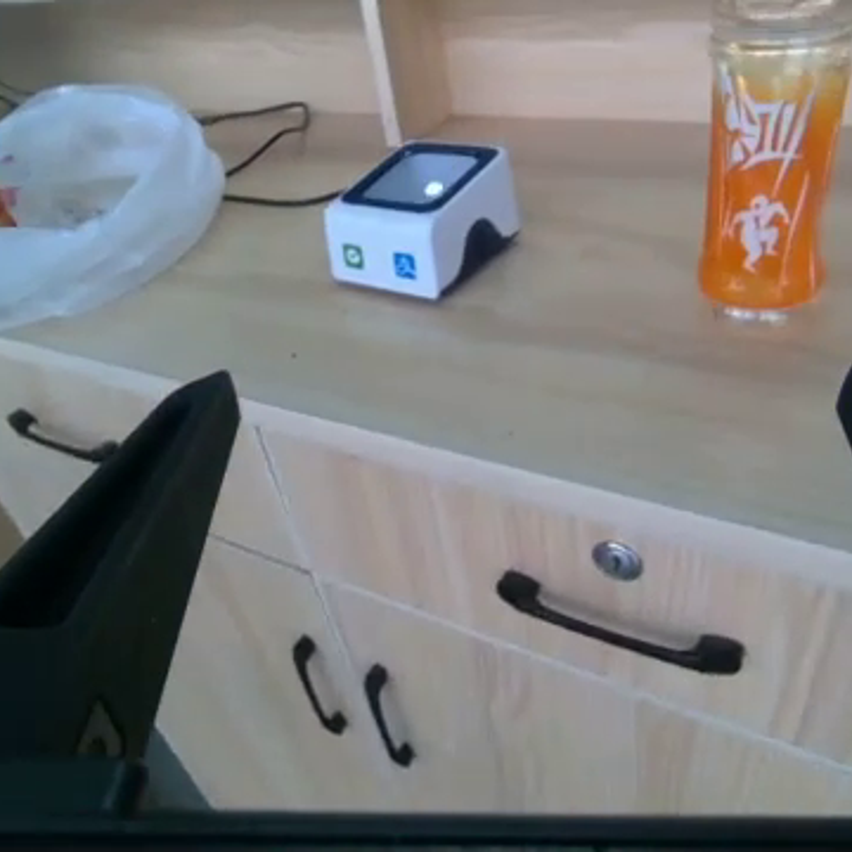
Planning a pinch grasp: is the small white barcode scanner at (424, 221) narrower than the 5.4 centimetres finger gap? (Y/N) N.
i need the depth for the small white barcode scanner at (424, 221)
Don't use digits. Forty-seven centimetres.
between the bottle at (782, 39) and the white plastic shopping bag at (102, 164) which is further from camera The white plastic shopping bag.
